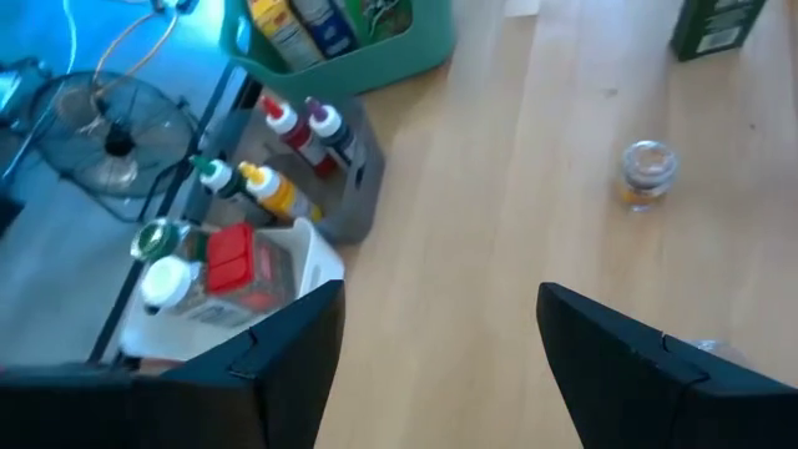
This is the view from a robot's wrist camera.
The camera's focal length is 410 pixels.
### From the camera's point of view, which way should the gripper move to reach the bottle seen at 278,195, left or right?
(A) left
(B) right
(A) left

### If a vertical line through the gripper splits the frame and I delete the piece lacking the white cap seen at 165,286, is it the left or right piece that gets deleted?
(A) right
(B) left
(A) right

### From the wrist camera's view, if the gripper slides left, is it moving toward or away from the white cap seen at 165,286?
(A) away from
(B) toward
(B) toward

